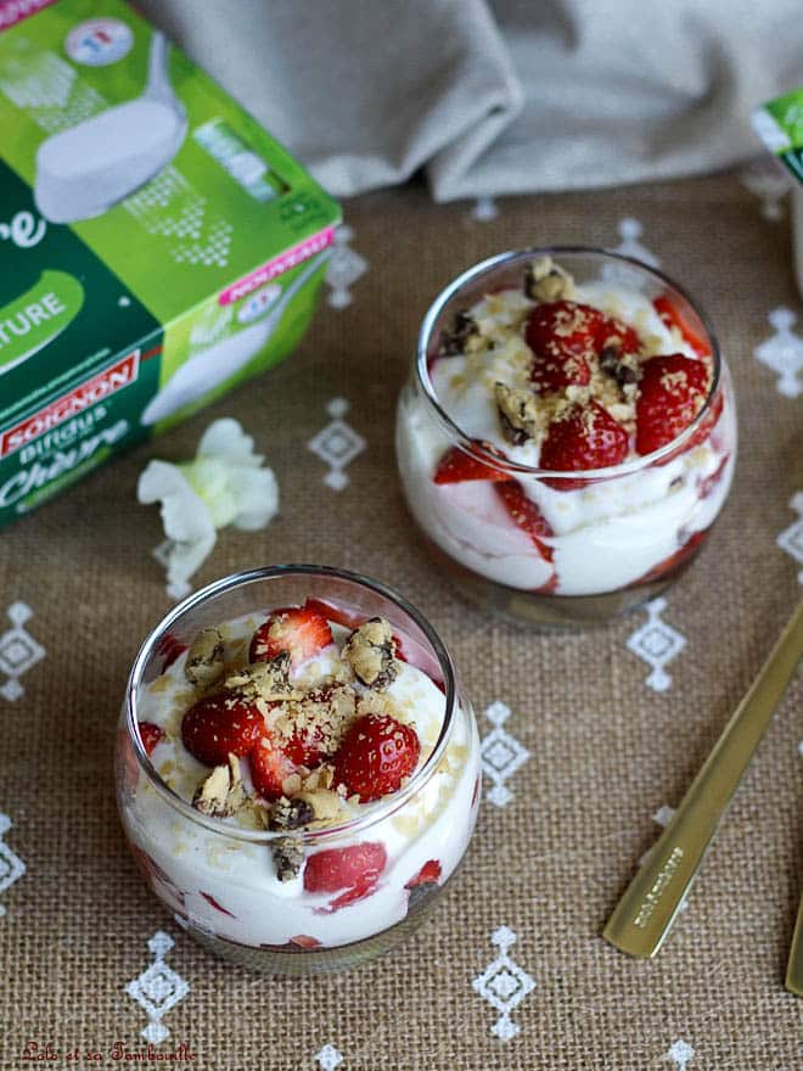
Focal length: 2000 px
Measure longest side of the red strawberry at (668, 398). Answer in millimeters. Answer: Maybe 27 mm.
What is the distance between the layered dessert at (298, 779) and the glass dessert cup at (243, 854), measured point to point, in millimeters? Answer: Just about 21 mm.
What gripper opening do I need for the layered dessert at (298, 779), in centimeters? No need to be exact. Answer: About 8 cm.
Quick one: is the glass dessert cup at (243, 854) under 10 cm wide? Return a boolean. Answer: true
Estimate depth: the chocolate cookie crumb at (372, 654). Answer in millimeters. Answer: I'd estimate 459 mm.
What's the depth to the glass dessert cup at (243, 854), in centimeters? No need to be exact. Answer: 44 cm.
